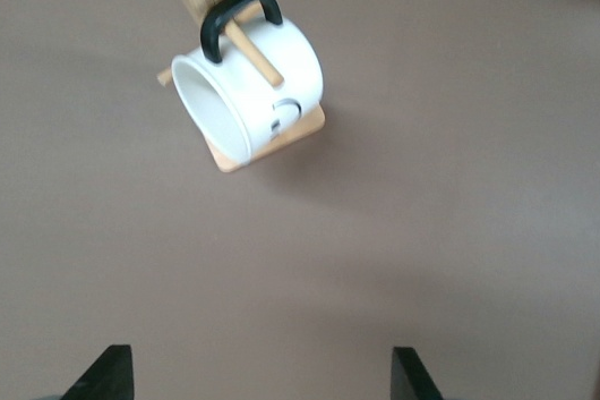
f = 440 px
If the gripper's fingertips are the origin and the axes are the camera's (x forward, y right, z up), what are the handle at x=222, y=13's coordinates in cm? 12.3, -3.4, 18.8
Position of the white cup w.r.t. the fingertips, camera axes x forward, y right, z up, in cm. 14.7, -2.6, 12.6
